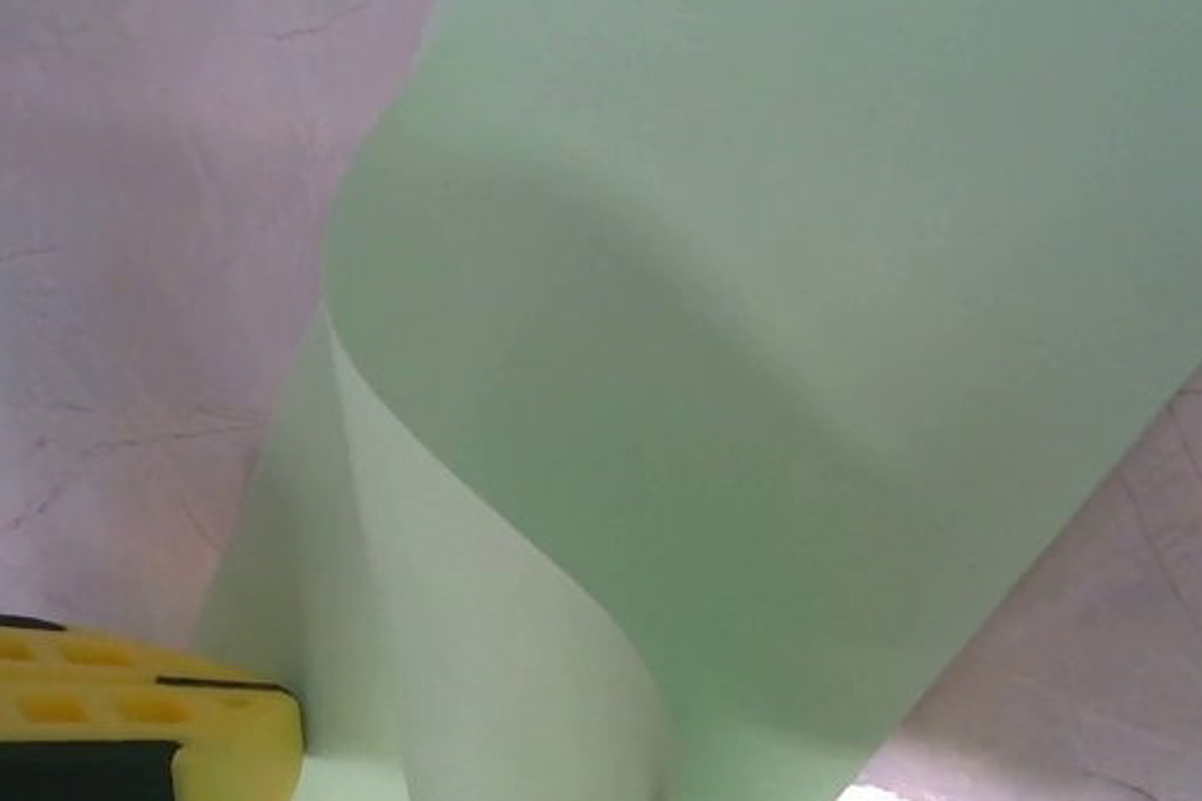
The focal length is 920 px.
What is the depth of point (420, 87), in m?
0.12
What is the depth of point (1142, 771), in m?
0.10
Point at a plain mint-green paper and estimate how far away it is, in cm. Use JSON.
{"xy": [760, 301], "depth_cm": 10.9}
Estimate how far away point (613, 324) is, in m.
0.12
